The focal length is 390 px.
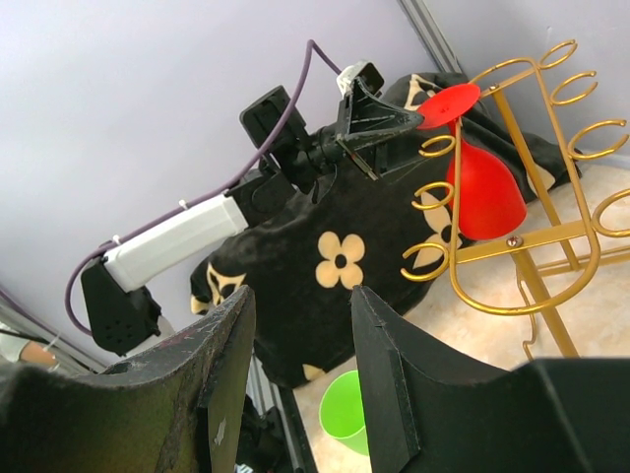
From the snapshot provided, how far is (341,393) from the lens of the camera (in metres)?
0.489

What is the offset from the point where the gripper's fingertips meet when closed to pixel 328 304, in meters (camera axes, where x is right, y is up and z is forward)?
(0.028, -0.095, 0.543)

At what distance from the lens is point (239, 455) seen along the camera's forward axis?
24.28 inches

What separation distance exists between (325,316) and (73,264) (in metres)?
0.528

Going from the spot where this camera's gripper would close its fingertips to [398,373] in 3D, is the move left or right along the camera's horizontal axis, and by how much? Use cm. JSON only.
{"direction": "right", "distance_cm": 2.0}

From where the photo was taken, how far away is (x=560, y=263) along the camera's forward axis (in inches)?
23.05

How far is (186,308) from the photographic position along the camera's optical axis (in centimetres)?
86.2

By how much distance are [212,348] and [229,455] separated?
0.032 meters

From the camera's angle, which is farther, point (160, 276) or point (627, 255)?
point (160, 276)

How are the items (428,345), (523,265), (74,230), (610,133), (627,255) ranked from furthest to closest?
(74,230) > (610,133) > (627,255) > (523,265) > (428,345)

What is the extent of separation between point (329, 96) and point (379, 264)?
0.368 meters

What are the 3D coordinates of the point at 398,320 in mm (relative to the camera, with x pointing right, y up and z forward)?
(23, -22, 104)

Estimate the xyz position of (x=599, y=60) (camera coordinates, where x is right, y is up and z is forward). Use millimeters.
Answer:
(410, 257, 548)

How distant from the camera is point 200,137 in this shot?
760mm

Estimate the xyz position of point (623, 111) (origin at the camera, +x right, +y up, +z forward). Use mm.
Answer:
(468, 194, 578)

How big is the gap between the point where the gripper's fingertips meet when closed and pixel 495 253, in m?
0.143

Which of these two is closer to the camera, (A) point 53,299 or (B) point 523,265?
(B) point 523,265

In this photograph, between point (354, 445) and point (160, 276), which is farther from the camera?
point (160, 276)

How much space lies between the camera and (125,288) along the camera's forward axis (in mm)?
482

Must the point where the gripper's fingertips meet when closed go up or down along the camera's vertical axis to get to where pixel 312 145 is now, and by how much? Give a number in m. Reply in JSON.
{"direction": "up", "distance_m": 0.138}

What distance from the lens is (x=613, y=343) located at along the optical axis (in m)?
0.465

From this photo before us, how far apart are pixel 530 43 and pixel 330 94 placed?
0.362m

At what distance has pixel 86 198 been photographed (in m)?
0.747

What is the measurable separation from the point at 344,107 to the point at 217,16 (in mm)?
410

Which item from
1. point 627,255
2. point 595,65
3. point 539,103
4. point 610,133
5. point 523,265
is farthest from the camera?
point 539,103

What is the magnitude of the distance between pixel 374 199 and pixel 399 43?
1.188ft

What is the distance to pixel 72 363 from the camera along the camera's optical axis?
0.824 meters
